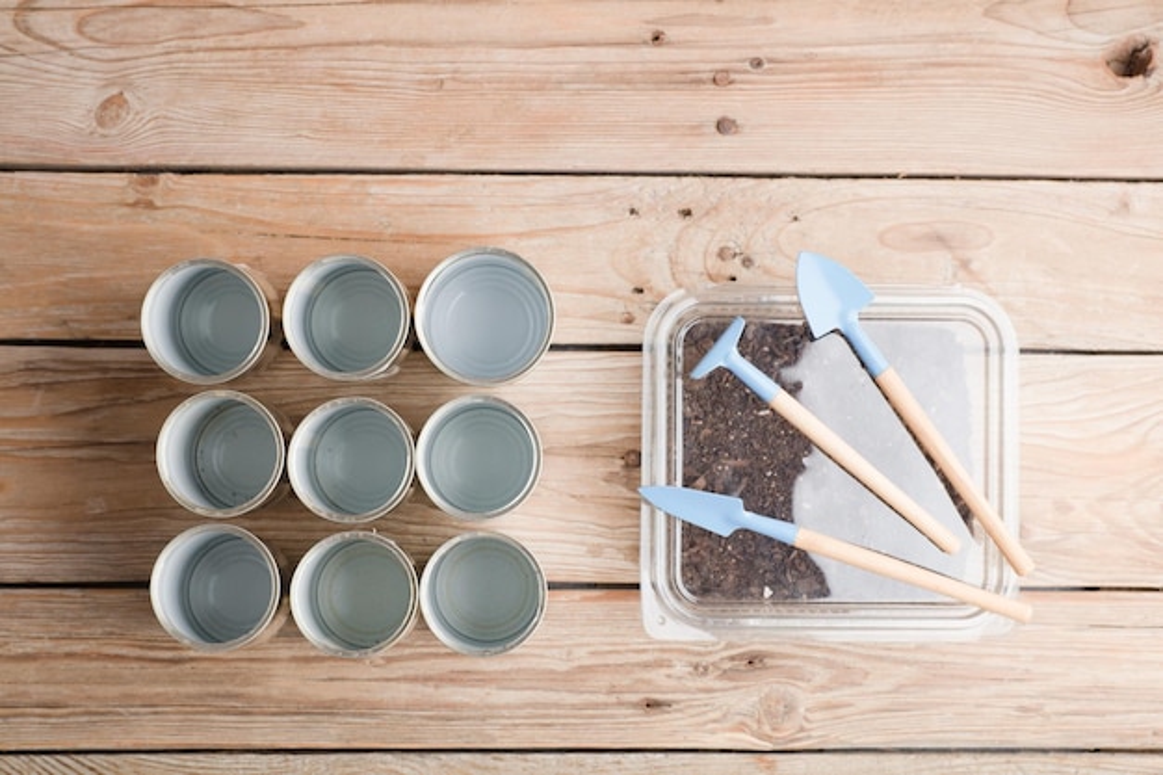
physical length of the wooden tool handle at [909, 575] = 4.9 inches.
the clear plastic container at [812, 484] range from camera = 31.3 inches.
approx. length of the gardening tool at [818, 543] = 8.1 inches.
the wooden tool handle at [909, 575] camera depth = 29.6 inches.
gripper opening for the wooden tool handle at [909, 575] = 0.3 inches.
